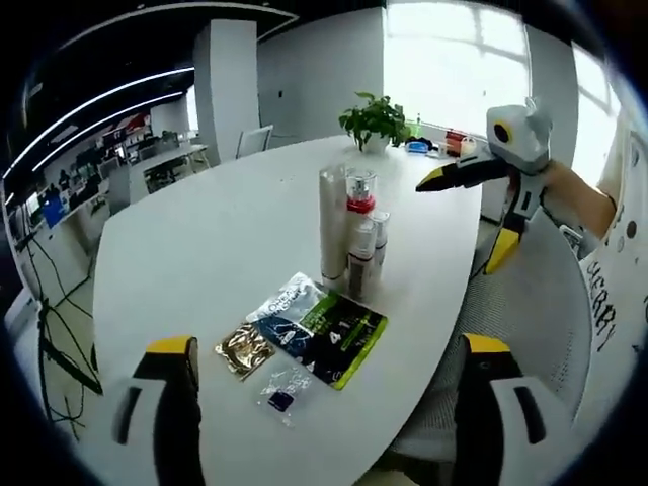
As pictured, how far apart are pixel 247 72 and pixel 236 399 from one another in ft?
10.79

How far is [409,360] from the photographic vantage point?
0.717 feet

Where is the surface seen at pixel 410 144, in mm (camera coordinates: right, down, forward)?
(530, -631, 1208)

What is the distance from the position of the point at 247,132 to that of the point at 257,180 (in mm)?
596

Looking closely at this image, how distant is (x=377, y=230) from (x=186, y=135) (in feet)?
18.00

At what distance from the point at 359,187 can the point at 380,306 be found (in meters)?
0.17

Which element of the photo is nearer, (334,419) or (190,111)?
(334,419)

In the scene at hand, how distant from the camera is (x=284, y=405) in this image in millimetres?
178

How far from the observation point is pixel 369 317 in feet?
0.89

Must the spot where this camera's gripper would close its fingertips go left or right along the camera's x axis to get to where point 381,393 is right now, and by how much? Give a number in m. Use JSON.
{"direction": "right", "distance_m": 0.061}

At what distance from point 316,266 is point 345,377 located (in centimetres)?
19.3

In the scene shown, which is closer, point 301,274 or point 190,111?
point 301,274

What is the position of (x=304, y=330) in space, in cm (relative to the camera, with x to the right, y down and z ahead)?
(-3.1, 11.4, 25.8)

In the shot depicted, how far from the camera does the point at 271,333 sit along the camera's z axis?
0.832ft

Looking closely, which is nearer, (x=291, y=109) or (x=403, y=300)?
(x=403, y=300)

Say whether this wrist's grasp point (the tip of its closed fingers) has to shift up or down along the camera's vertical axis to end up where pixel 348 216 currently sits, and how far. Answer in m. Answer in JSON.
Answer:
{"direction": "up", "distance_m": 0.083}

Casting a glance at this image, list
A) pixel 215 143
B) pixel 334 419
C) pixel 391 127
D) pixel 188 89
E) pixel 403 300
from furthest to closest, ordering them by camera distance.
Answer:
pixel 188 89 → pixel 215 143 → pixel 391 127 → pixel 403 300 → pixel 334 419

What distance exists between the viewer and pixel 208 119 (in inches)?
85.46

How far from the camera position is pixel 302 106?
8.770 feet

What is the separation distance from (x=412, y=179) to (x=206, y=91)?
9.294 ft

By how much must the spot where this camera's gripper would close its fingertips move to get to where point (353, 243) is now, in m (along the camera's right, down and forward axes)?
(0.032, -0.049, 0.127)

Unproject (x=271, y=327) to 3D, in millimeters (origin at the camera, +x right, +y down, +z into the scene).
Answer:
(-75, 113, 261)

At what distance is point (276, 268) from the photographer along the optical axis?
0.36 m

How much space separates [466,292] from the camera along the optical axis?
314 millimetres

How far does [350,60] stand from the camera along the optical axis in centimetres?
195.4

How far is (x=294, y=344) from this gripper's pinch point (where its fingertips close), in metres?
0.15

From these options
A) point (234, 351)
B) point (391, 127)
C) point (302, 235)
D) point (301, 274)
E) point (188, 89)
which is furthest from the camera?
point (188, 89)
